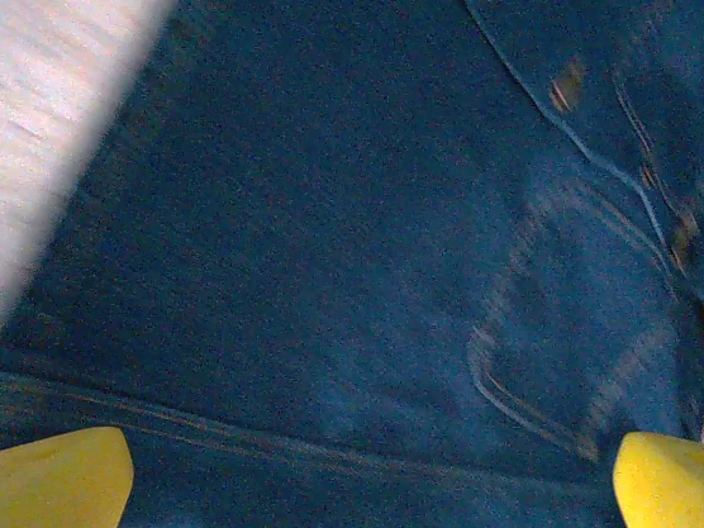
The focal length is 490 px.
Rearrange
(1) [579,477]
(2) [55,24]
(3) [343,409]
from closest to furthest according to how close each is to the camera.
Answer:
(2) [55,24]
(3) [343,409]
(1) [579,477]

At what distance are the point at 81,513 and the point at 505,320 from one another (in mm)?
210

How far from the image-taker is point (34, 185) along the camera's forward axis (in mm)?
156

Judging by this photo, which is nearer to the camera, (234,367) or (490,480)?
(234,367)

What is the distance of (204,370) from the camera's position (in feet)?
0.593

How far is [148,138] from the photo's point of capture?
0.551 feet

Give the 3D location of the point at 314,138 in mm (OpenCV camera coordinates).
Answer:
(-14, -49, 194)

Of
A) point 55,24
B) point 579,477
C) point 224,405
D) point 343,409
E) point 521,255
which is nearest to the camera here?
point 55,24

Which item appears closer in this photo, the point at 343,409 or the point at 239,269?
the point at 239,269

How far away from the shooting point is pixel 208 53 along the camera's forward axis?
0.571 feet

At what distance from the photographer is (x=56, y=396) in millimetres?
160

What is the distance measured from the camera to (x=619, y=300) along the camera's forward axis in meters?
0.290

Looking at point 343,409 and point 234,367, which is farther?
point 343,409

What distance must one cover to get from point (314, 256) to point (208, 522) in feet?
0.359

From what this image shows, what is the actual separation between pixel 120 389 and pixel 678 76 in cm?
35.6

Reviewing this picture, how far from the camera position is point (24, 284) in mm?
156

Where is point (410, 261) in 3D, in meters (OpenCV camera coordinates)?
(0.026, -0.001, 0.219)

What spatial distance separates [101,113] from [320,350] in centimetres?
11.6

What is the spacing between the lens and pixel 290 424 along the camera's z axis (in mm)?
197

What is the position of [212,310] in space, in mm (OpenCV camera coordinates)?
(-51, 17, 181)

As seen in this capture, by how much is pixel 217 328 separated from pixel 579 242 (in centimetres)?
19.9

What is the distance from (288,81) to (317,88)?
1.2 centimetres

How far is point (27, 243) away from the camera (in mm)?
156
